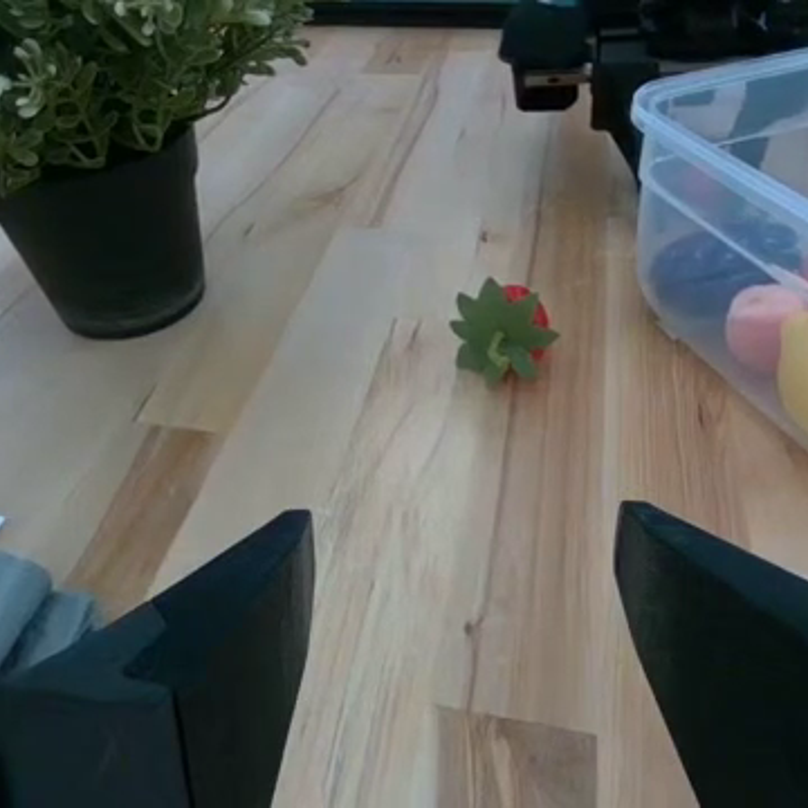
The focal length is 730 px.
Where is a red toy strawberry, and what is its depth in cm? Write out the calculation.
Position in the image: (503, 326)
Opposite edges: (458, 309), (541, 354)
Apparent size = √((541 - 458)² + (354 - 309)²) = 94 px
Real size ≈ 3.5 cm
Depth = focal length × real size / apparent size = 730 × 3.5 / 94 = 27.2 cm
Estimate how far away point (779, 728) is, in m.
0.067
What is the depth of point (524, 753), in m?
0.178
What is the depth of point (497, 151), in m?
0.424
